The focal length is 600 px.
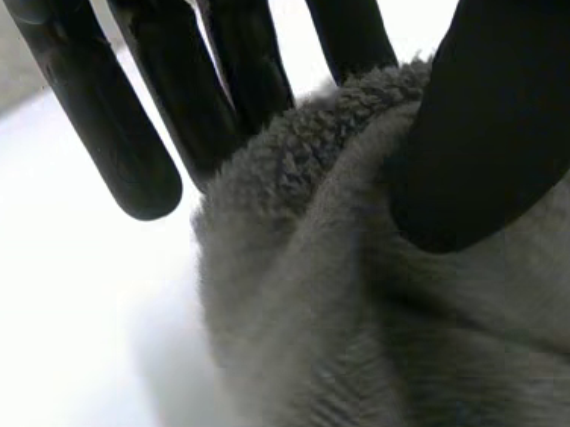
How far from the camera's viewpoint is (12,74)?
1.996 ft

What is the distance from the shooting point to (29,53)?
0.606 m

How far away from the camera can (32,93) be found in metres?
0.622

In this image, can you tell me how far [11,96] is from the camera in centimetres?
61.6
